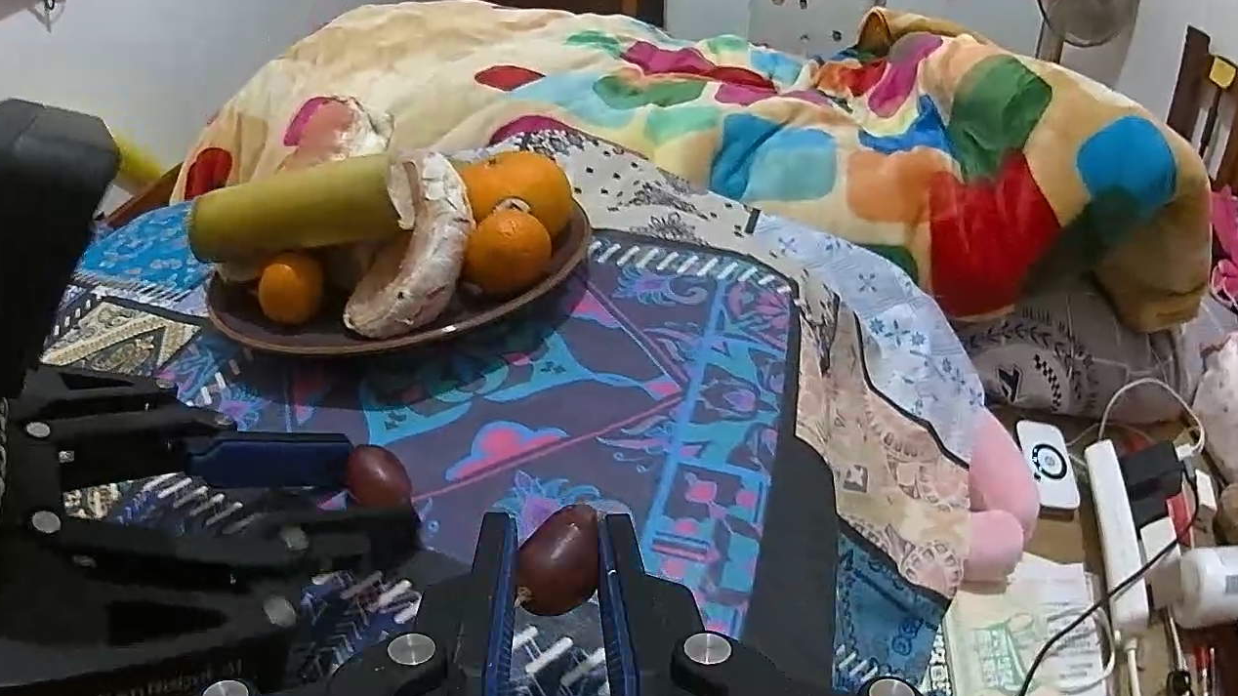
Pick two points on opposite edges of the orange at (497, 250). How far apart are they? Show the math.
Actual size ≈ 3.4 cm
Opposite edges: (469, 242), (548, 266)
Size in pixels = √((548 − 469)² + (266 − 242)²) = 83 px
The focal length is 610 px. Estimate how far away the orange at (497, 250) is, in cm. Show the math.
Depth = focal length × actual size / size in pixels = 610 × 3.4 / 83 = 25.0 cm
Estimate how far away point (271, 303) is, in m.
0.24
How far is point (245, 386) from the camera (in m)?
0.24
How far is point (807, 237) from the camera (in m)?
0.46
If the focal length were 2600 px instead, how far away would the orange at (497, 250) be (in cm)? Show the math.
Depth = focal length × actual size / size in pixels = 2600 × 3.4 / 83 = 106.5 cm
